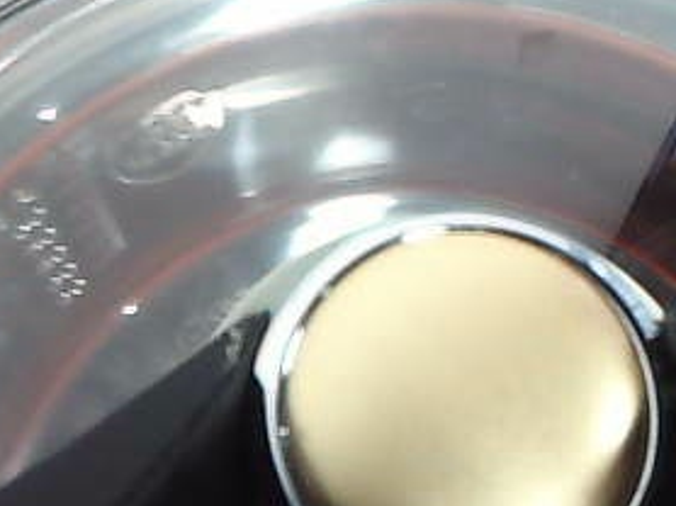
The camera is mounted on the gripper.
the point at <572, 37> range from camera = 0.197 metres.
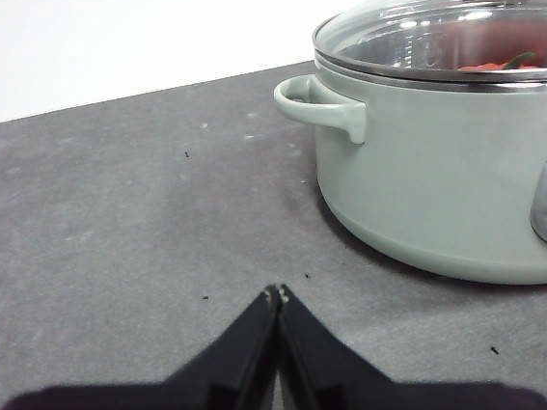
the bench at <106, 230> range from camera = 0.398 metres.
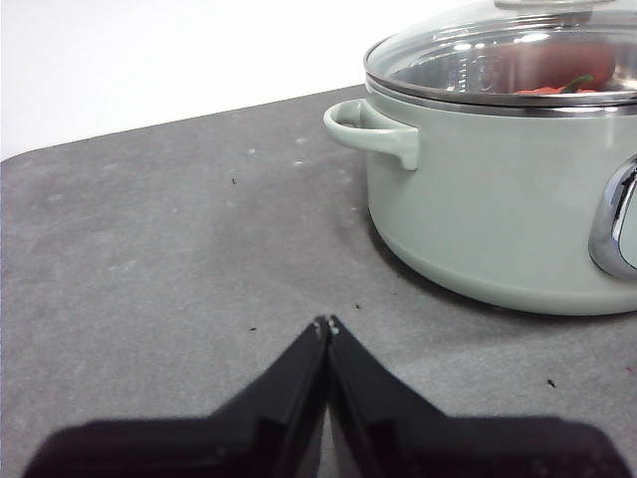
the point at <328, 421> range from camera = 0.236 metres.
